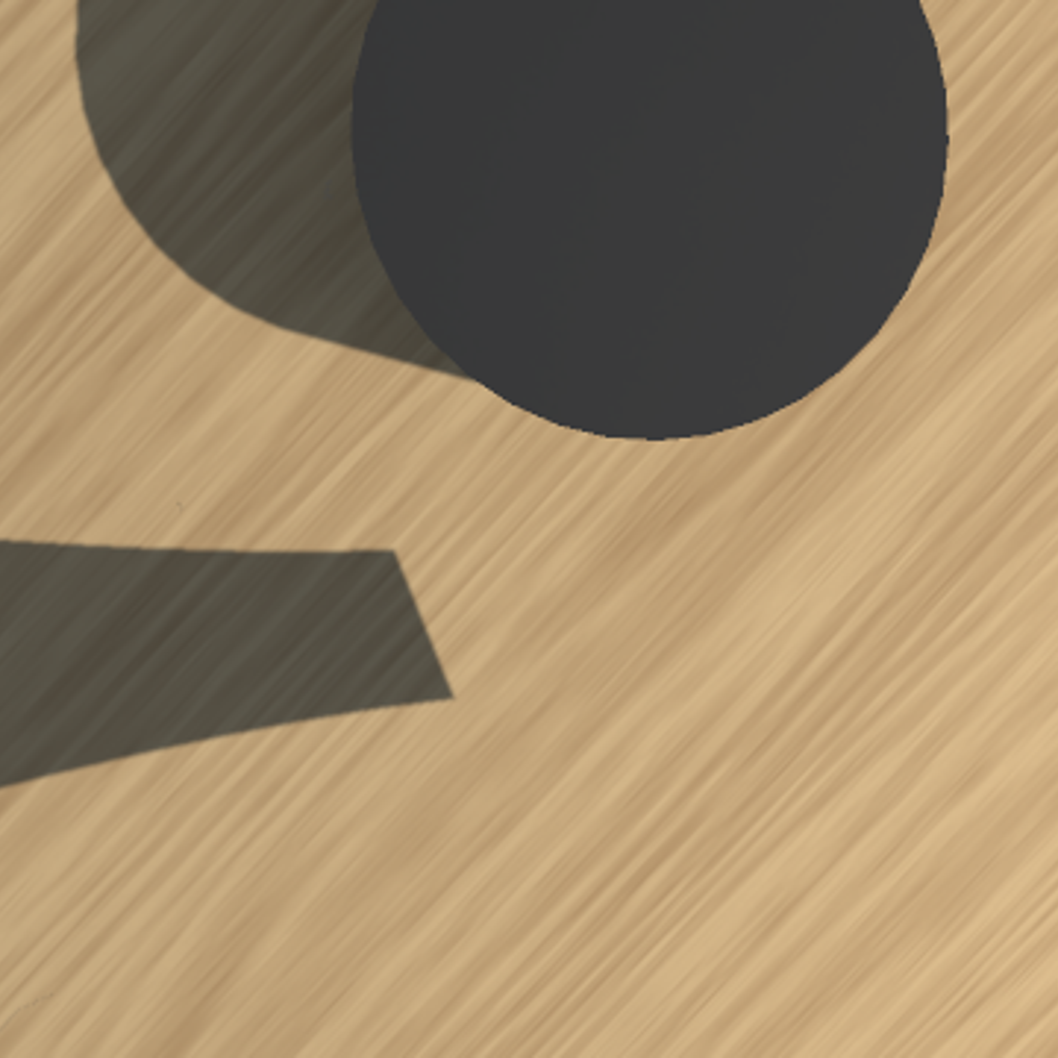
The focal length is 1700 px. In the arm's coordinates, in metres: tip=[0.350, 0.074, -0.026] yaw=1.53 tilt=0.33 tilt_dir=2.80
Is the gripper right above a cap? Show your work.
Cap: pixel (650, 195)
Where the gripper would land: (494, 752)
Offset right in the image ≈ 0.013 m
Offset up in the image ≈ 0.057 m
Image right, in the arm's axes = (cos(yaw), sin(yaw)) = (cos(1.53), sin(1.53)) = (0.041, 0.999)
Image up, in the arm's axes = (-sin(yaw), cos(yaw)) = (-0.999, 0.041)
Move = offset right * image right + offset up * image up = 0.013 * (0.041, 0.999) + 0.057 * (-0.999, 0.041) = (-0.056, 0.015) m
Target = tip + move = (0.350, 0.074) + (-0.056, 0.015) = (0.294, 0.089) m
Length of the move = sqrt((-0.056)^2 + 0.015^2) = 0.058 m
Lined up (within 0.02 m)? 0.058 >= 0.02, so no
